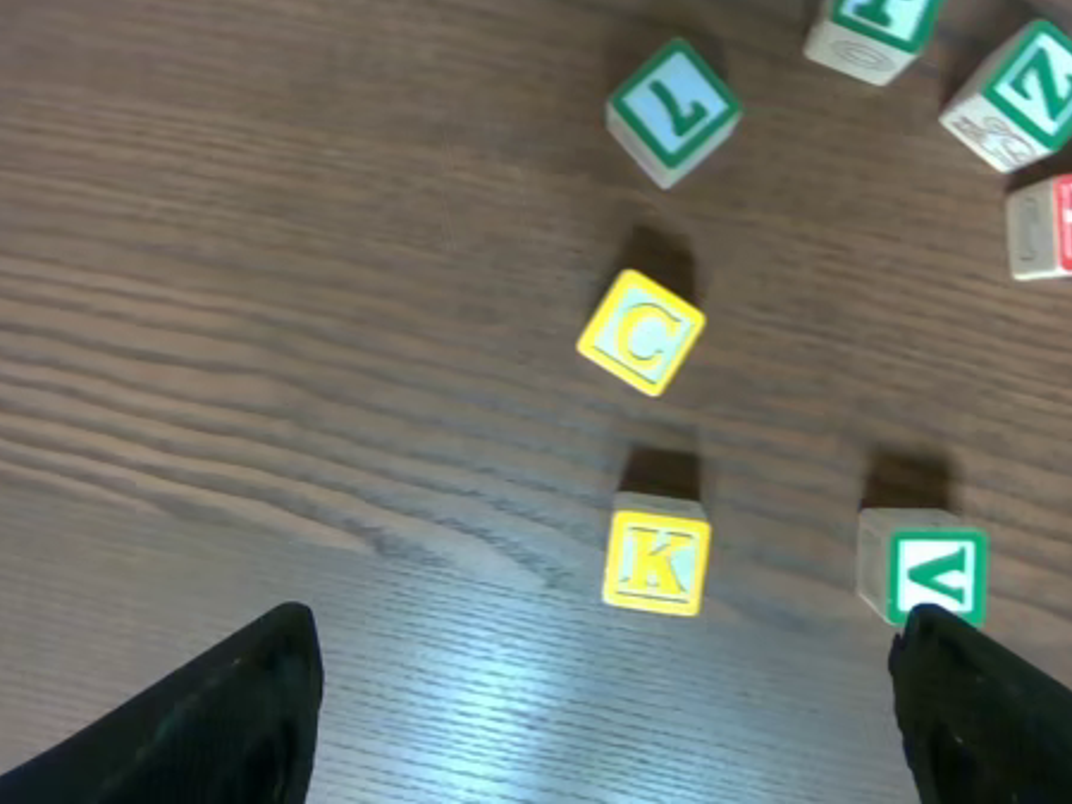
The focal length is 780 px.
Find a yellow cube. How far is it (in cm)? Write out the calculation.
Position in the image: (645, 328)
Edge pixels: (599, 306), (684, 359)
Apparent size = sqrt((684 - 599)^2 + (359 - 306)^2) = 100 px
True size ≈ 3.1 cm
Distance = focal length * true size / apparent size = 780 * 3.1 / 100 = 24.2 cm
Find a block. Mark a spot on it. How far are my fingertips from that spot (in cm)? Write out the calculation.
Where the fingertips would meet: pixel (592, 649), depth ≈ 9.5 cm
Block: pixel (1037, 87), depth ≈ 23.1 cm
Forward = object depth - fingertip depth = 23.1 - 9.5 = 13.6 cm
Right of the fingertips ≈ 13.2 cm
Down from the fingertips ≈ -12.1 cm
Distance = sqrt(forward^2 + right^2 + down^2) = sqrt(13.6^2 + 13.2^2 + (-12.1)^2) = 22.5 cm
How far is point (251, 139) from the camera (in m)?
0.267
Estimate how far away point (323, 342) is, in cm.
27.0
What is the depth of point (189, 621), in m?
0.275
